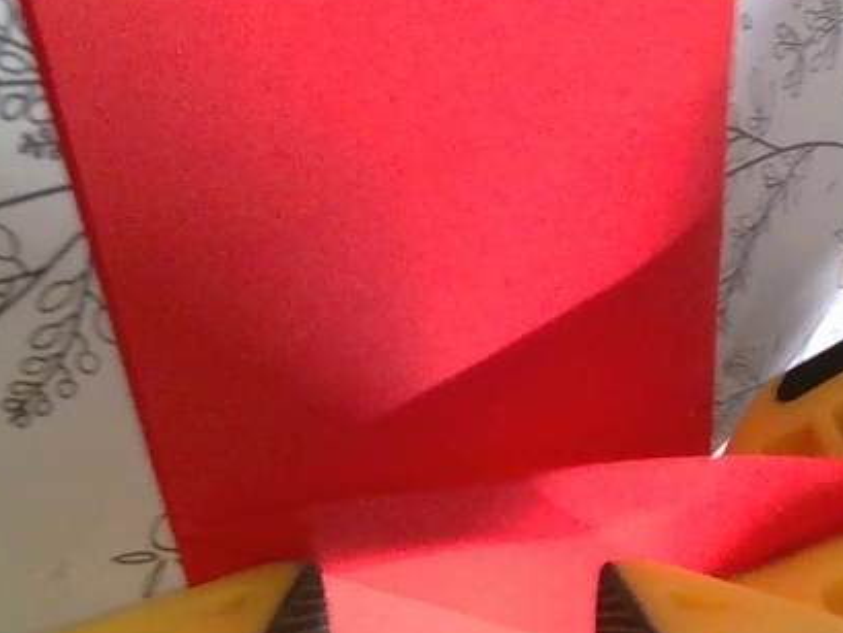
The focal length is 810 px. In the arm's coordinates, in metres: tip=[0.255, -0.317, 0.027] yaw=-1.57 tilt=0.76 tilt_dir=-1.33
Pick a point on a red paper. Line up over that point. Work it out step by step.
Red paper: at (386, 64)
Going straight down, the gripper lands at: (408, 561)
Offset right in the picture ≈ 0.001 m
Offset up in the picture ≈ 0.060 m
Picture right, in the arm's axes = (cos(yaw), sin(yaw)) = (cos(-1.57), sin(-1.57)) = (0.001, -1.000)
Picture up, in the arm's axes = (-sin(yaw), cos(yaw)) = (1.000, 0.001)
Move = offset right × picture right + offset up × picture up = 0.001 × (0.001, -1.000) + 0.060 × (1.000, 0.001) = (0.060, -0.001) m
New position = tip + move = (0.255, -0.317) + (0.060, -0.001) = (0.315, -0.318) m
Distance to move = √(0.060² + (-0.001)²) = 0.060 m
Lined up before the move (within 0.02 m)? 0.060 ≥ 0.02, so no
